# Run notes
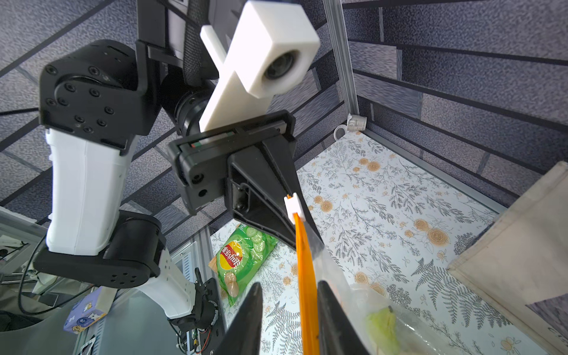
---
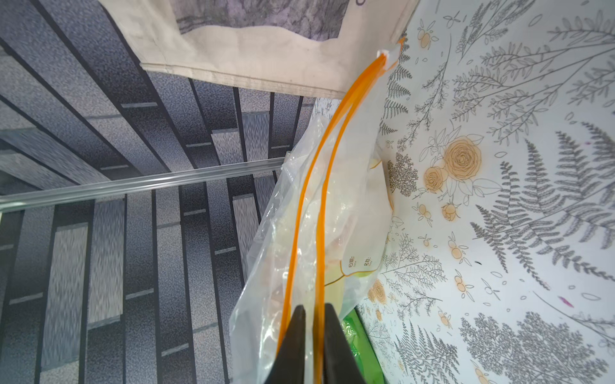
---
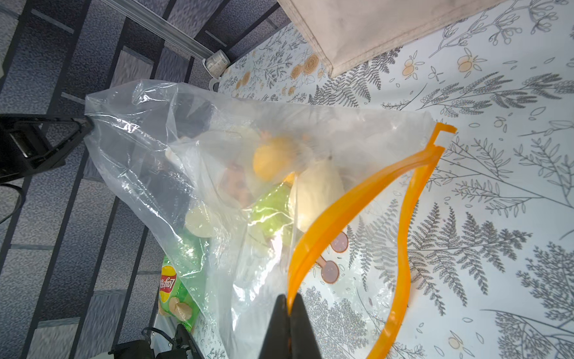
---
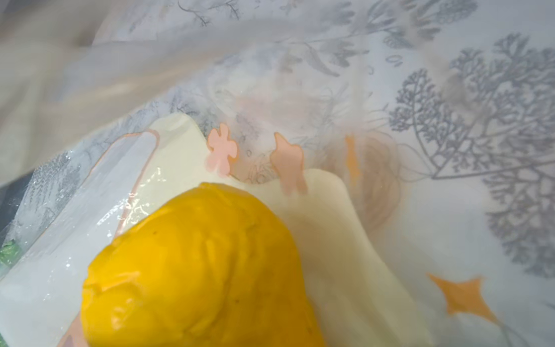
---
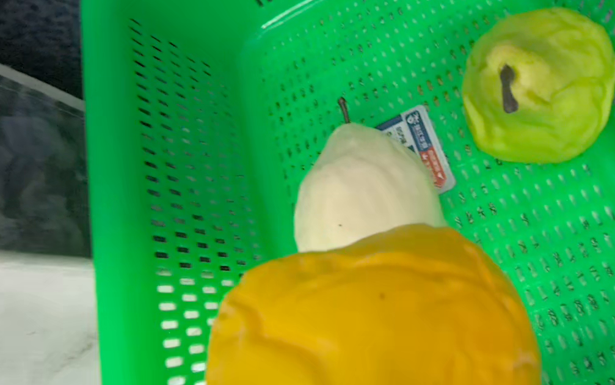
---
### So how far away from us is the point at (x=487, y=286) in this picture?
~2.9 inches

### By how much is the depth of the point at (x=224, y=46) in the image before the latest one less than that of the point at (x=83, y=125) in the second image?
11.1 inches

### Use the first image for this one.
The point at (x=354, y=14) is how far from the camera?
~21.3 inches

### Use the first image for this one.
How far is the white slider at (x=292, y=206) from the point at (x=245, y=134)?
~2.2 inches

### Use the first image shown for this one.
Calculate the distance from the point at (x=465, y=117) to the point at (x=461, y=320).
~15.8 inches

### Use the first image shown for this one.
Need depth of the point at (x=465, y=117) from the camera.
~18.0 inches

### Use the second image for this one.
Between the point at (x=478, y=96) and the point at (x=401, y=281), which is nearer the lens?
The point at (x=478, y=96)

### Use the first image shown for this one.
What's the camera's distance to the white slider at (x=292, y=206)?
~4.8 inches

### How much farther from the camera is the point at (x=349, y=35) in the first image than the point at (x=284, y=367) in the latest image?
21.0 inches

